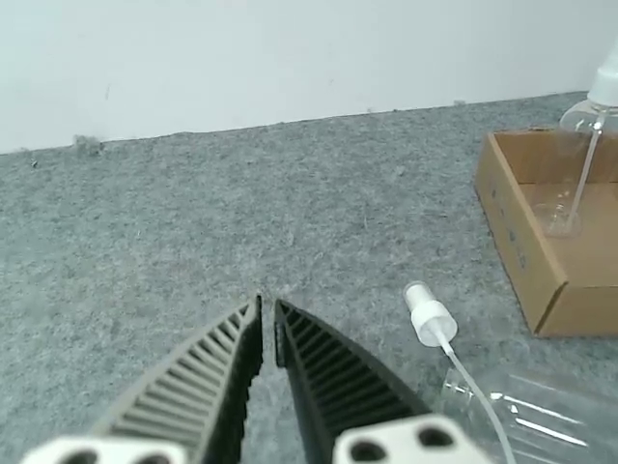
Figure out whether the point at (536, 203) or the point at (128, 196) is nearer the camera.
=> the point at (536, 203)
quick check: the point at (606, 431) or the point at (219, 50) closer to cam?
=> the point at (606, 431)
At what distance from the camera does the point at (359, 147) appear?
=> 20.6 in
